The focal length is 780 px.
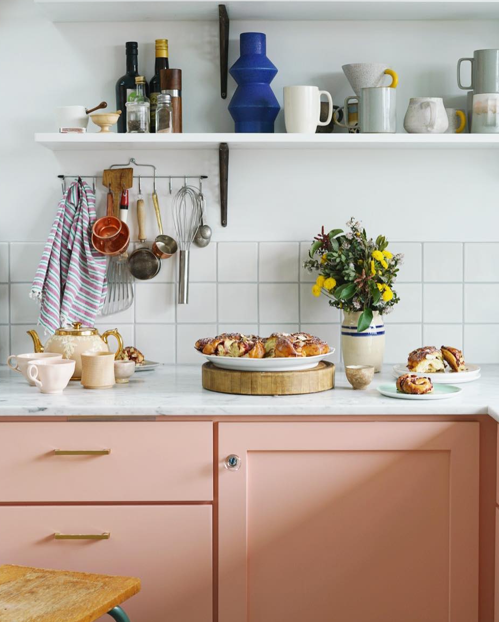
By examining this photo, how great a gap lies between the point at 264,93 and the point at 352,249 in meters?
0.54

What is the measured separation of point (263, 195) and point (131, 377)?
715 millimetres

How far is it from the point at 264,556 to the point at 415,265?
1.08 m

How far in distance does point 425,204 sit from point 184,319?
86cm

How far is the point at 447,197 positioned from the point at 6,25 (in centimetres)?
150

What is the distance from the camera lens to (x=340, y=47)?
2.47m

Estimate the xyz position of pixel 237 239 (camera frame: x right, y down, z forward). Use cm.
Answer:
(-4, -23, 251)

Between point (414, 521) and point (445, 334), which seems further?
point (445, 334)

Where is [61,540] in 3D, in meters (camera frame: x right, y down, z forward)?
(-0.46, 0.56, 1.91)

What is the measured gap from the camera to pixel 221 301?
2520 mm

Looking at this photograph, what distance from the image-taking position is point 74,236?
245 centimetres

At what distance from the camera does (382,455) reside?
1.91m

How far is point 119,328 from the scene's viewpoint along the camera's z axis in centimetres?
252

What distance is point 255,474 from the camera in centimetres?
192

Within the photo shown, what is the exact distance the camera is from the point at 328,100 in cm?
235

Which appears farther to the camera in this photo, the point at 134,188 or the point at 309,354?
the point at 134,188

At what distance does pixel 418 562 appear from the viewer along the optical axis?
1.92m

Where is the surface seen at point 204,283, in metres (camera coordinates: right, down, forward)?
(-0.15, -0.09, 2.52)

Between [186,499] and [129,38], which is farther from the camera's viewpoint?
[129,38]

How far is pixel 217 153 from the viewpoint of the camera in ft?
8.16

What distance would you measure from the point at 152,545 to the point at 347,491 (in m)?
0.49
